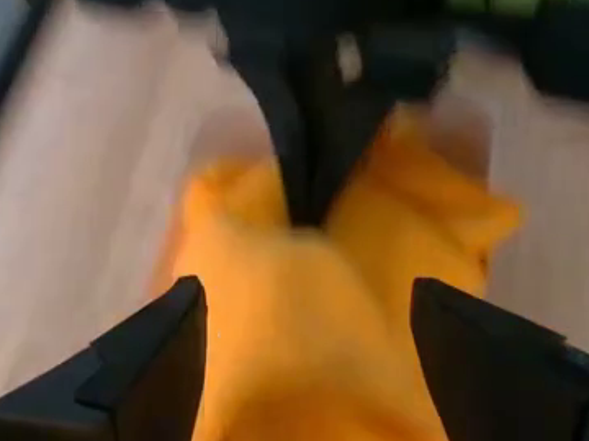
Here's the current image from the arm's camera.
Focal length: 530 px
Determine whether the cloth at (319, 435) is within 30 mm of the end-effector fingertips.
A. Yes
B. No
B.
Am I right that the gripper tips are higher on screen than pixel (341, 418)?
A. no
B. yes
B.
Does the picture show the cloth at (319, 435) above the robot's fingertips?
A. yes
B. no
B.
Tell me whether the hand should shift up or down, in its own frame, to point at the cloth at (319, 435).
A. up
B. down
B.
